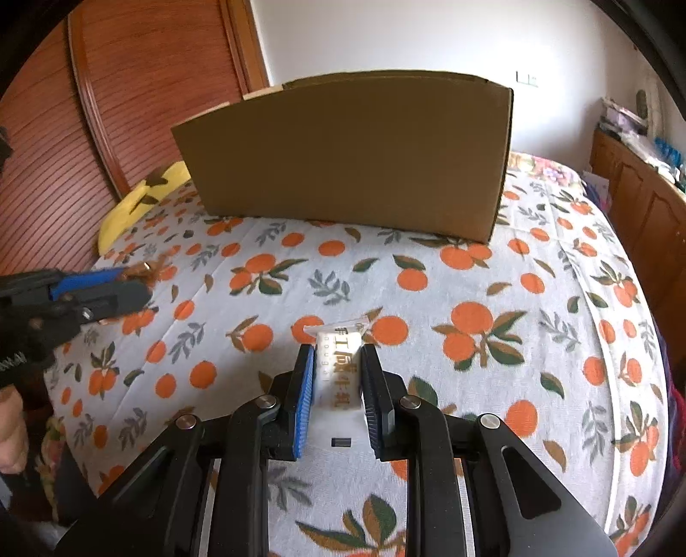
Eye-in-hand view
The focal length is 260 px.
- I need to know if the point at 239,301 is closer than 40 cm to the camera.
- Yes
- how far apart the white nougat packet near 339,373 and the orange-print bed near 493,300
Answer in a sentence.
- The real-world distance between the white nougat packet near 339,373 and the orange-print bed near 493,300 is approximately 11.2 cm.
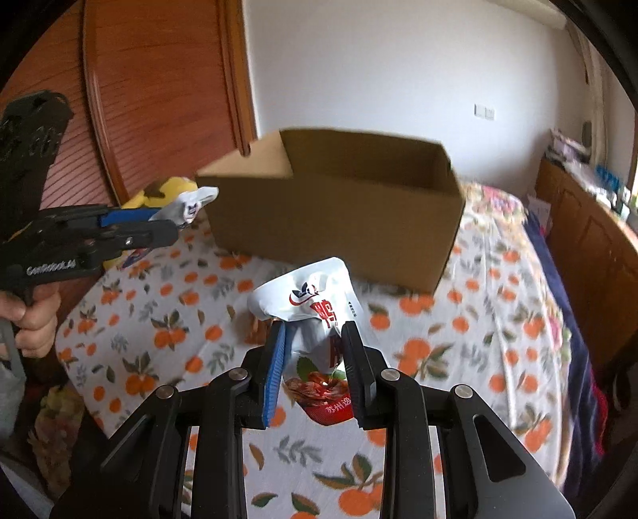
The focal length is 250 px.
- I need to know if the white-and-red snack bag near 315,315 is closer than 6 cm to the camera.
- No
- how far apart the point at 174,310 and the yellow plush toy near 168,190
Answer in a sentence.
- The real-world distance between the point at 174,310 and the yellow plush toy near 168,190 is approximately 50.4 cm.
